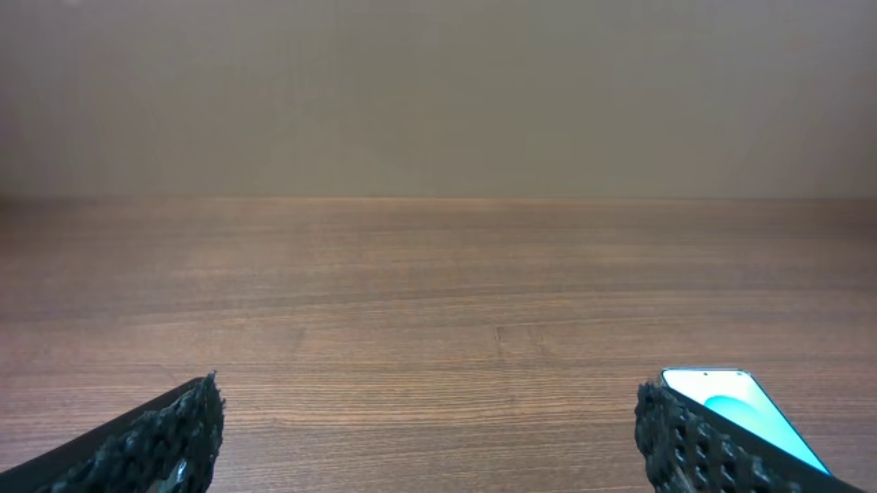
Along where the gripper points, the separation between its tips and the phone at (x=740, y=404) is 157 mm.
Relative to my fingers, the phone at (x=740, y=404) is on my right.
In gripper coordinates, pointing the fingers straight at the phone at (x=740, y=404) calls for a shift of 210 mm to the right and 161 mm down.
